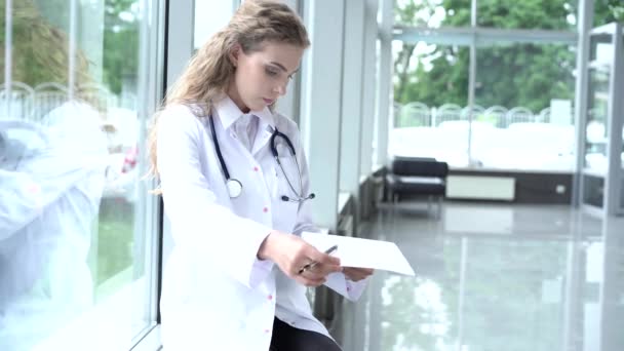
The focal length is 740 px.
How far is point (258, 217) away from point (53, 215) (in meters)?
0.78

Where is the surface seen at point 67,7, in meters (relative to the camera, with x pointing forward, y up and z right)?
(2.06, 0.46, -0.68)

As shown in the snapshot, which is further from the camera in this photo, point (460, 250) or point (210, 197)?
point (460, 250)

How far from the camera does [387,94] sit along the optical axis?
13859 mm

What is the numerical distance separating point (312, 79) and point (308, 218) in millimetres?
3745

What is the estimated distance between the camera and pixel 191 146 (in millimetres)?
1597

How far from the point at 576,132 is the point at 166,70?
1272cm

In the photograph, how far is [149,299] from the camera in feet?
9.71

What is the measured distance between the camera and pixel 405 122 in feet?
46.8

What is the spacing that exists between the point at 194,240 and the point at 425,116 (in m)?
13.1

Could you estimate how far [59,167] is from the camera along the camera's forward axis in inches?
83.8

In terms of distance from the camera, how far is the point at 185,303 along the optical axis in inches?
64.2

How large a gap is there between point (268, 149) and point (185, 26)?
1183 millimetres

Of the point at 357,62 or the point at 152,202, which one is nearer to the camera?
the point at 152,202

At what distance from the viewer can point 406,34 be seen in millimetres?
14203

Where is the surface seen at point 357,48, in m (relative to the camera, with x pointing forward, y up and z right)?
(9.40, 1.60, 0.58)

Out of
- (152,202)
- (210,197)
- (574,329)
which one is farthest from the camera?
(574,329)

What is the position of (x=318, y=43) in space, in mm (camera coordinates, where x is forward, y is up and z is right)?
(5492, 973, 49)

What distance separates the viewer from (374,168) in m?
12.8

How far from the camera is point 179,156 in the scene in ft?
5.14

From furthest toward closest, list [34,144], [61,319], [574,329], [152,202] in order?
[574,329] → [152,202] → [61,319] → [34,144]

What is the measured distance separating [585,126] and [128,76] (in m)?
12.5

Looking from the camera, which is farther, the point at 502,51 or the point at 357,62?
the point at 502,51
